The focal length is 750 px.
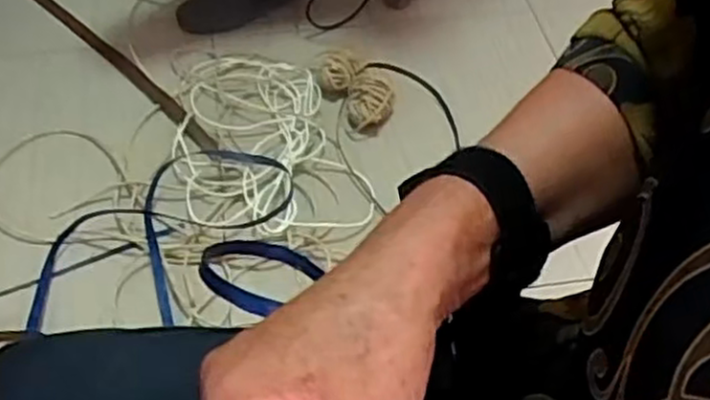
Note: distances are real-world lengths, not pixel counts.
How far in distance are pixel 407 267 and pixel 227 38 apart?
120.5cm

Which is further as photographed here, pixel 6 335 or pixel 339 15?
pixel 339 15

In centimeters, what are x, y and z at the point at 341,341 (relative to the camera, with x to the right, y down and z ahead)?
(-0.5, 4.7, 25.0)

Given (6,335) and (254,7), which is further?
(254,7)

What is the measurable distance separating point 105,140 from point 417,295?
42.67 inches

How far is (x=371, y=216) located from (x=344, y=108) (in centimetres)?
22.9

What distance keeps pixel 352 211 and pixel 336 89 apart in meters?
0.274

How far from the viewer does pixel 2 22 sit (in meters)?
1.368

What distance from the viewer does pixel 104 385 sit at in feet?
1.352

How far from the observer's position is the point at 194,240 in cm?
105.6

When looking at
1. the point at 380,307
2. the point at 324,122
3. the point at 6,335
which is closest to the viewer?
the point at 380,307

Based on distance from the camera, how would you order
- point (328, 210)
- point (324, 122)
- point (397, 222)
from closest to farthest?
point (397, 222)
point (328, 210)
point (324, 122)

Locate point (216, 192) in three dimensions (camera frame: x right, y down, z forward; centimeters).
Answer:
(-20.9, -1.1, 112.8)

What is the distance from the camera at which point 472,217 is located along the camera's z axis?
11.38 inches

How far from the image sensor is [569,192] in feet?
1.052

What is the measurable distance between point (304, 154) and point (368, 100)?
0.139m

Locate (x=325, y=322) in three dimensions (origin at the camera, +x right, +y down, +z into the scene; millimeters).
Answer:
(-10, 42, 254)

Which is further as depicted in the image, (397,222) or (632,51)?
(632,51)

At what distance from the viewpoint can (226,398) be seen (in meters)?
0.251

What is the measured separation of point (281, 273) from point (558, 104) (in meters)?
0.743

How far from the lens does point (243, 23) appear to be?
56.39 inches

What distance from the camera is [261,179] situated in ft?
3.663

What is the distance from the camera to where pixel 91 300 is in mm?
1008
